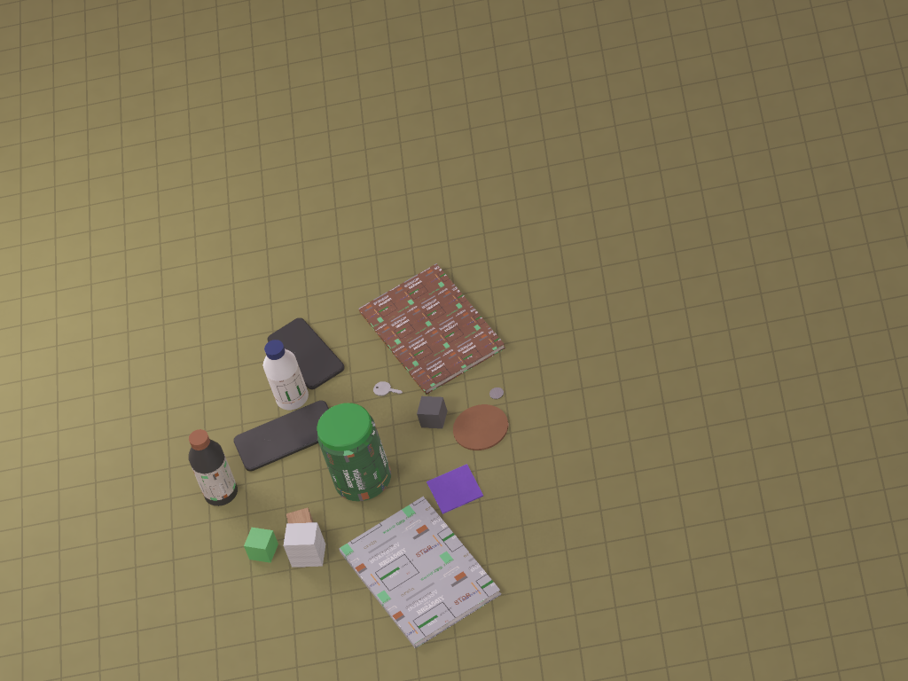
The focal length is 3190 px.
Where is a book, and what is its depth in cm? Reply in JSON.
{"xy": [419, 572], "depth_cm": 475.0}
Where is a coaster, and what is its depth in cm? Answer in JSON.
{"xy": [481, 427], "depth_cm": 491.2}
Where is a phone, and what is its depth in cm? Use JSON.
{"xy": [309, 353], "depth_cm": 506.9}
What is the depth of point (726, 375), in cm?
489.0
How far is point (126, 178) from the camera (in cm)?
540.6
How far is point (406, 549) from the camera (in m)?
4.782
